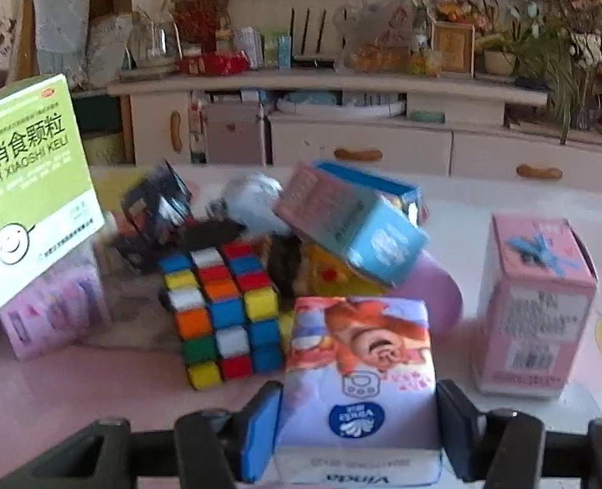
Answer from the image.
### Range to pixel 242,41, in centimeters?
approximately 145.5 cm

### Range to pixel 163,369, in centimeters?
approximately 24.9 cm

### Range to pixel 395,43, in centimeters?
approximately 127.2 cm

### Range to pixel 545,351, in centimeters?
approximately 19.5 cm

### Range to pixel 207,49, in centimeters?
approximately 155.2 cm

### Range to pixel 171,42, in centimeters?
approximately 150.7 cm

